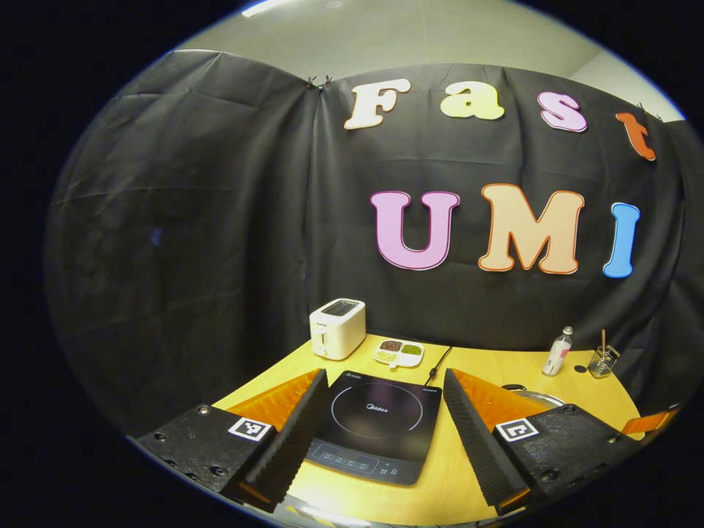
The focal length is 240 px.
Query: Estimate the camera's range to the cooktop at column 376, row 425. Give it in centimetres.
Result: Roughly 36.3 centimetres from the viewpoint.
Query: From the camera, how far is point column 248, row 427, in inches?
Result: 2.6 inches or so.
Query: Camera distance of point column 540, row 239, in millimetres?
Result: It's about 554 millimetres away.
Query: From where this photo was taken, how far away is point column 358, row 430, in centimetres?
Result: 34.8 centimetres, roughly.
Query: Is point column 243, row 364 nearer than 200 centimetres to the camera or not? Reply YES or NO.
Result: YES
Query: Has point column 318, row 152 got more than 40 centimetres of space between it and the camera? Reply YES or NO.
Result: YES
